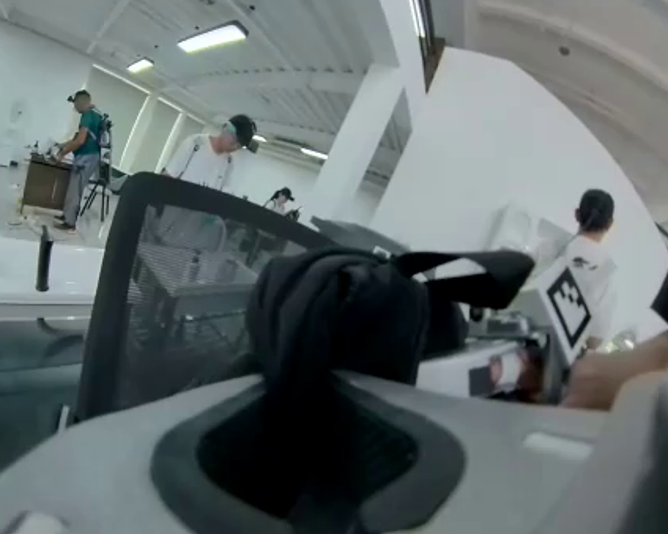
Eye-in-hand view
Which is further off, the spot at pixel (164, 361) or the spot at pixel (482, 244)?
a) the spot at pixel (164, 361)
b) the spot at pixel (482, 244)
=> b
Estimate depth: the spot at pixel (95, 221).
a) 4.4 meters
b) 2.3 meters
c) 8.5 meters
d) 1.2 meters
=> b
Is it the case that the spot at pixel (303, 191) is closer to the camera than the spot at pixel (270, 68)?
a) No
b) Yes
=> a
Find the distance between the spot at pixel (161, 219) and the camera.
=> 0.3 meters
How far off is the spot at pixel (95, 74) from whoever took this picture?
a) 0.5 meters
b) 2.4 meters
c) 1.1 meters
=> b
